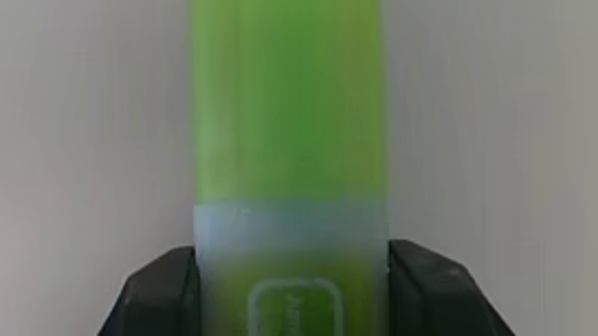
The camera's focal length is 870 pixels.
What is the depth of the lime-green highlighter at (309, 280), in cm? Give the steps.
Physical size ≈ 2.3 cm
Opposite edges: (202, 283), (382, 278)
Size in pixels = √((382 − 202)² + (283 − 278)²) = 180 px
Distance = focal length × physical size ÷ size in pixels = 870 × 2.3 ÷ 180 = 11.1 cm
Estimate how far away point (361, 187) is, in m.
0.11
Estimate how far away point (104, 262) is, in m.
0.15
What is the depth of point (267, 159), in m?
0.11
